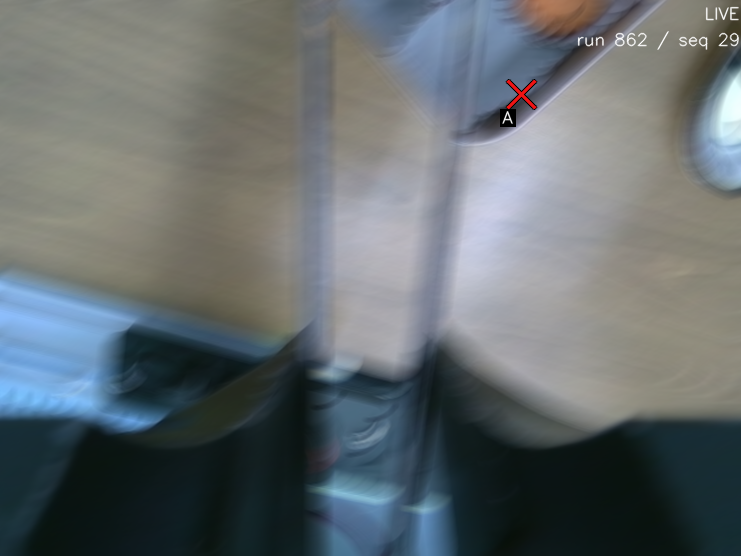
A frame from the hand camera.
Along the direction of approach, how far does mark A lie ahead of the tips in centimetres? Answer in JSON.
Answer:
{"estimate_cm": 11.0}
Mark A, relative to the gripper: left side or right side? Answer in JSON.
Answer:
{"estimate": "right"}
